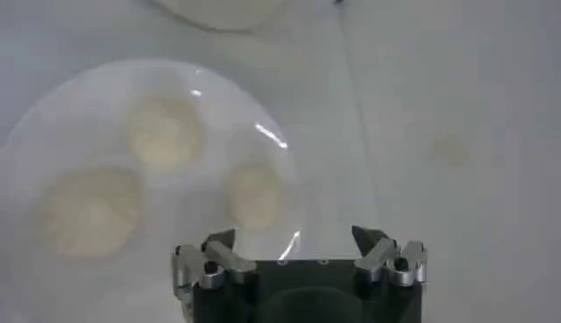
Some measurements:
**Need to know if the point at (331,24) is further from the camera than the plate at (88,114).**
Yes.

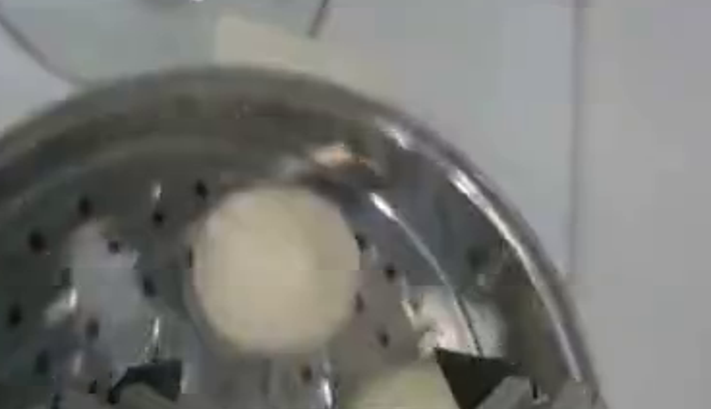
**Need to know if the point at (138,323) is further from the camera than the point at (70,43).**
No.

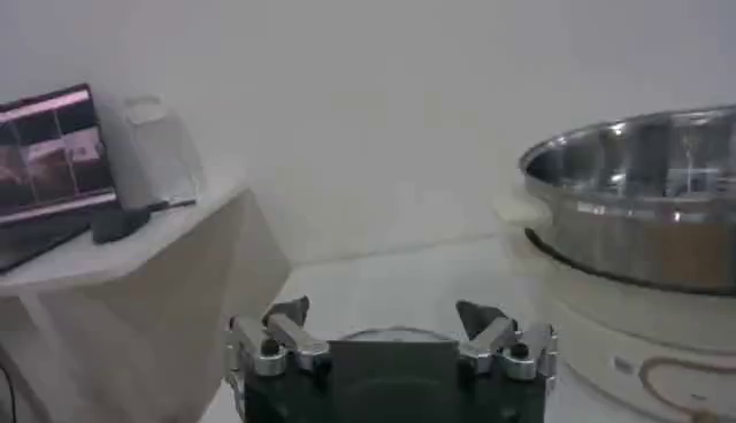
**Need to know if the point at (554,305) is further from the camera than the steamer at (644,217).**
Yes.

